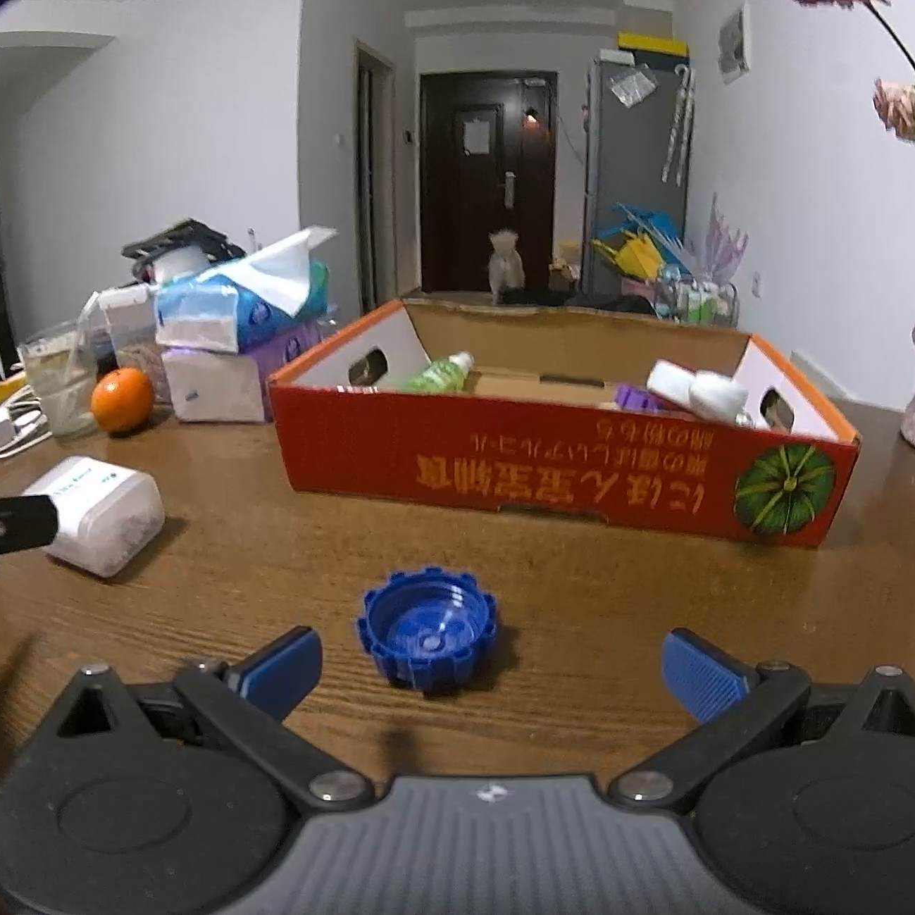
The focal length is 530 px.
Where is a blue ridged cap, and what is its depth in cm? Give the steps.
Location: (427, 626)
Opposite edges: (361, 607), (492, 648)
Size in the image = sqrt((492 - 361)^2 + (648 - 607)^2) = 137 px
Physical size ≈ 5.4 cm
Depth = focal length * physical size / size in the image = 530 * 5.4 / 137 = 20.9 cm
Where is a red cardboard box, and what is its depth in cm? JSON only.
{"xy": [563, 480], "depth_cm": 27.0}
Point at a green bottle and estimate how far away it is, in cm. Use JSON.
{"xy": [439, 372], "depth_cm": 39.5}
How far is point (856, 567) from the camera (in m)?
0.252
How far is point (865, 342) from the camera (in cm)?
89.6
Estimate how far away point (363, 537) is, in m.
0.273
